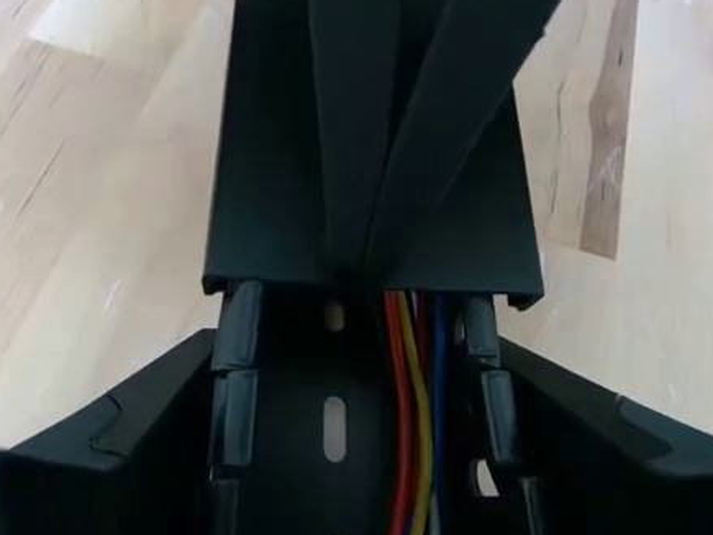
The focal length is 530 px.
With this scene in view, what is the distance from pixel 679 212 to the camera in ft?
0.48

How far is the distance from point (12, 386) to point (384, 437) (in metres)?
0.08

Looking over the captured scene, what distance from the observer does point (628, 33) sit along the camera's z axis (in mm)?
173

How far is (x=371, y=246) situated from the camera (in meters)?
0.08

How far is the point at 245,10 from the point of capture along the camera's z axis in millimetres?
99

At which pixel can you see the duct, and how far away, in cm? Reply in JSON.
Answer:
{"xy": [372, 160], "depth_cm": 7.2}

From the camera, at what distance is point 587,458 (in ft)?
0.23

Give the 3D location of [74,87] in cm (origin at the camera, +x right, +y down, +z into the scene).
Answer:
(-7.8, -5.0, 13.9)

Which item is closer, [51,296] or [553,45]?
[51,296]

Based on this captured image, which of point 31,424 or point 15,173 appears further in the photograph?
point 15,173

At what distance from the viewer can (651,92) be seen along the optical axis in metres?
0.16

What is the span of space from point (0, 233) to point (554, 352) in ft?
0.44

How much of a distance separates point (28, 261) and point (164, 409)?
0.246 feet

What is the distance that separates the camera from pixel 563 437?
0.07 metres

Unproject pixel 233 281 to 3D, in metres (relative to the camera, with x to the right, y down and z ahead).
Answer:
(-0.019, 0.002, 0.080)

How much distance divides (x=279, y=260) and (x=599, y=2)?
0.16 meters

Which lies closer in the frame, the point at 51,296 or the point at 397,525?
the point at 397,525

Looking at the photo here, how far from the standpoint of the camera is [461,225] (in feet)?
0.29
